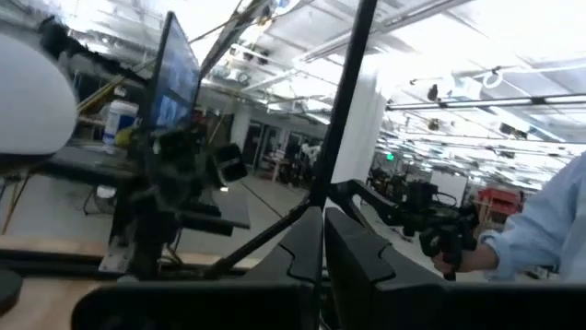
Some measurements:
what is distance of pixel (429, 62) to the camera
It's about 3.64 m away.

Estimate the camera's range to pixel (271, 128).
About 4.82 m.

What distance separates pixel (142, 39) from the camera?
I'd say 4.00 m.

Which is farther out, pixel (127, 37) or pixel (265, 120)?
Pixel (265, 120) is farther.

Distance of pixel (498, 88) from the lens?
Its depth is about 3.69 m.

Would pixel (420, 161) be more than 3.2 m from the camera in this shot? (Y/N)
Y.

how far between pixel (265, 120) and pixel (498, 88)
About 3.22 m apart.

